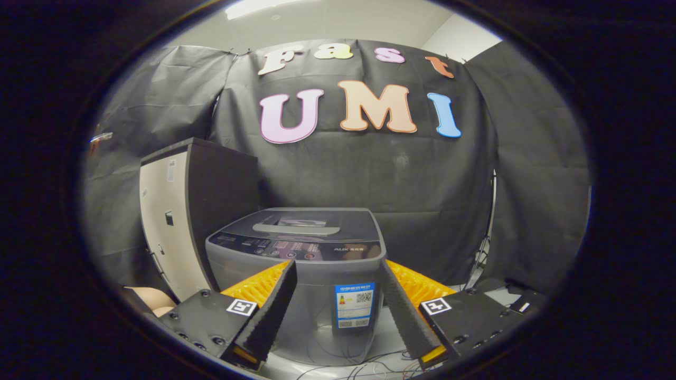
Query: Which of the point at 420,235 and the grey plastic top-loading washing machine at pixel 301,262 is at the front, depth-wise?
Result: grey plastic top-loading washing machine at pixel 301,262
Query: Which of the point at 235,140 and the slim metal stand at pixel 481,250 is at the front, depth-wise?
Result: point at 235,140
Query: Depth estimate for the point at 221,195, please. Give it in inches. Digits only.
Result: 14.0
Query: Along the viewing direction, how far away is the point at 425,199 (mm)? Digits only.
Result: 695
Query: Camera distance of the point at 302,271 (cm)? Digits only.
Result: 21.9
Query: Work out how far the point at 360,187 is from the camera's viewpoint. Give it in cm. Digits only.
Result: 68.7
